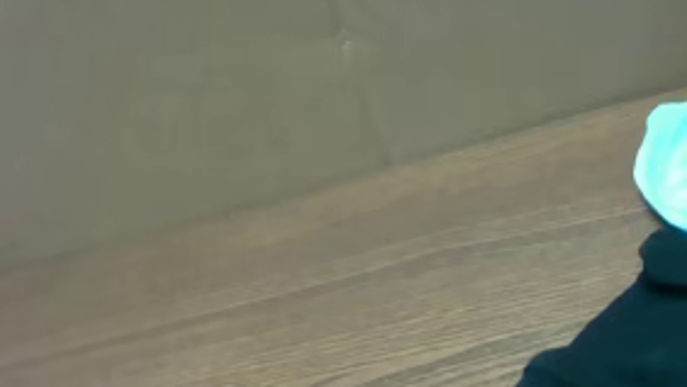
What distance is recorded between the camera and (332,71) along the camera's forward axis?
617 millimetres

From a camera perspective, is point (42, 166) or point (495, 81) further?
point (42, 166)

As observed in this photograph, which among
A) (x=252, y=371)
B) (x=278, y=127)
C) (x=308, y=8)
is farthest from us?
(x=278, y=127)

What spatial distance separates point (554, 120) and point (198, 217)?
31.5 centimetres

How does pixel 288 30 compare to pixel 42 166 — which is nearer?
pixel 288 30

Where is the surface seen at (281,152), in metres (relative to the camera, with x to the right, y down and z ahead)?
(-0.048, -0.034, 0.661)

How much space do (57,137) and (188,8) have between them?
0.17m

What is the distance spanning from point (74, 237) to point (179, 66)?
204 mm

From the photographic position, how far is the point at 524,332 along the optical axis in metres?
0.40

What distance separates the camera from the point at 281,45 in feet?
2.01

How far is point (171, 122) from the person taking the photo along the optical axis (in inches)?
26.00

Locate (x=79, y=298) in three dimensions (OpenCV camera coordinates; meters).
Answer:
(-0.203, 0.082, 0.655)

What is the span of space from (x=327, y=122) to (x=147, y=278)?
184 mm

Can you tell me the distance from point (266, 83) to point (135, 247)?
0.625 ft

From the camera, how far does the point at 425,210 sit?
56.2cm

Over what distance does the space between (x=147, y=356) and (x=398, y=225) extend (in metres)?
0.18

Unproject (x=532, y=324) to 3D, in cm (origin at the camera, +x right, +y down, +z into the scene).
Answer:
(9.9, 6.9, 40.4)

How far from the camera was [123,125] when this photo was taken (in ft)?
2.19

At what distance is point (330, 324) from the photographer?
0.48m

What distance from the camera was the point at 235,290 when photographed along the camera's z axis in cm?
56.4

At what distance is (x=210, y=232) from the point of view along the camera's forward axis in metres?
0.67

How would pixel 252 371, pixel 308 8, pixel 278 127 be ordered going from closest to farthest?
pixel 252 371 → pixel 308 8 → pixel 278 127
